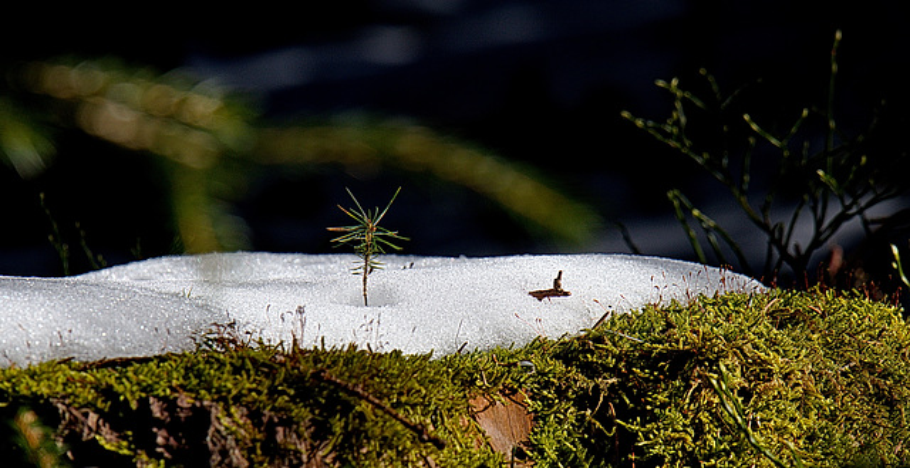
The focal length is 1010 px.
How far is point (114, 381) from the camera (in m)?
0.369
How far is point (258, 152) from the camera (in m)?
0.278
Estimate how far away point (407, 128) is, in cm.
28.0
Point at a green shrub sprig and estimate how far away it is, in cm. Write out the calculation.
Location: (367, 238)
Opposite edges: (353, 194), (367, 305)
Size in pixels = √((367 − 353)² + (305 − 194)²) = 112 px
Physical size ≈ 5.0 cm
Depth = focal length × physical size ÷ size in pixels = 1010 × 5.0 ÷ 112 = 45.1 cm
